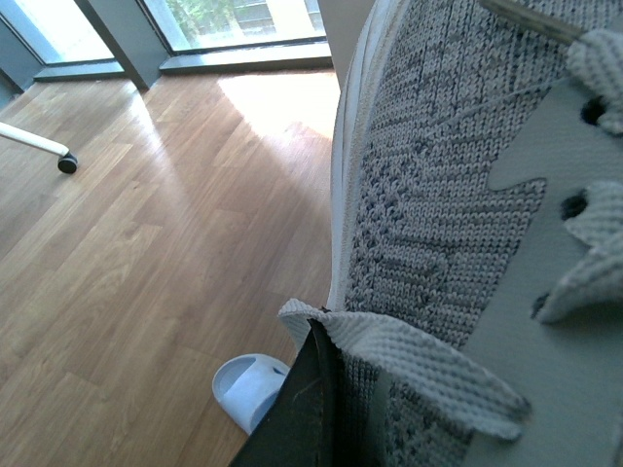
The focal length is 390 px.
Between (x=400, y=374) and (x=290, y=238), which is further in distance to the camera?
(x=290, y=238)

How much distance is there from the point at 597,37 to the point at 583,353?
51mm

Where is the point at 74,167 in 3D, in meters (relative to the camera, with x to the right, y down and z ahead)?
(-0.751, -0.226, 1.223)

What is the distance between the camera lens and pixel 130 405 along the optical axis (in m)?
0.642

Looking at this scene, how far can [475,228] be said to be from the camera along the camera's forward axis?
71mm

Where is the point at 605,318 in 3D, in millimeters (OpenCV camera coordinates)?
(42, 11, 55)

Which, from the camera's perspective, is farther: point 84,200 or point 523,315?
point 84,200

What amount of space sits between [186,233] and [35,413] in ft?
1.404

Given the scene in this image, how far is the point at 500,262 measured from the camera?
0.068 meters

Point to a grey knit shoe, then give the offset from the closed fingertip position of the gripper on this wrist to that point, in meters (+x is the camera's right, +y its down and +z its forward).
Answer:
(438, 195), offset (0.017, -0.030, -0.024)

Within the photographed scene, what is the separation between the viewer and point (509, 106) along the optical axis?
0.238 feet

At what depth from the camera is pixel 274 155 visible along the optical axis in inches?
37.50

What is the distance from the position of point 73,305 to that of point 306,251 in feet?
1.737

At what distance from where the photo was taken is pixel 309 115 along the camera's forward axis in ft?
3.359

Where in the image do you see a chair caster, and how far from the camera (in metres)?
(67, 165), 1.214 metres

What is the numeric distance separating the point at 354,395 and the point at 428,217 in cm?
3.7

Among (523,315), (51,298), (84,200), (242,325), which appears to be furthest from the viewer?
(84,200)

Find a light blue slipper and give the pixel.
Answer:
(248, 390)

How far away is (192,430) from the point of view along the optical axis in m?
0.582

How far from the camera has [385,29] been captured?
11.0 cm
